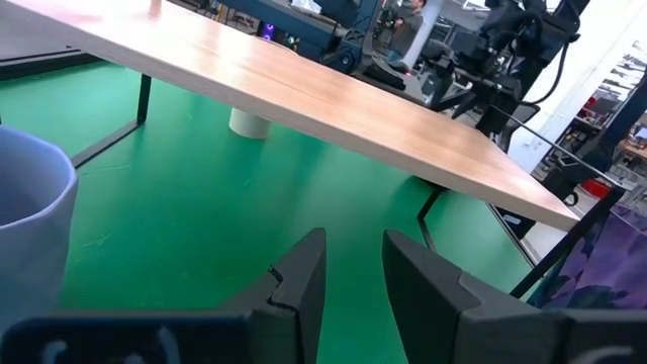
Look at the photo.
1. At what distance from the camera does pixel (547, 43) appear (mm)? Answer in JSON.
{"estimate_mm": 510}
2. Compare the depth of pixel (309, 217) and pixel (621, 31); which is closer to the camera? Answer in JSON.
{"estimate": "pixel (309, 217)"}
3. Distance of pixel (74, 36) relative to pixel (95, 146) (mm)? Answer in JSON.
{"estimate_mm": 204}
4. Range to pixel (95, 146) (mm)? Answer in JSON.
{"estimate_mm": 367}
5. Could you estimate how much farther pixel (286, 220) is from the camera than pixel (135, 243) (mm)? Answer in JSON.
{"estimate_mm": 109}
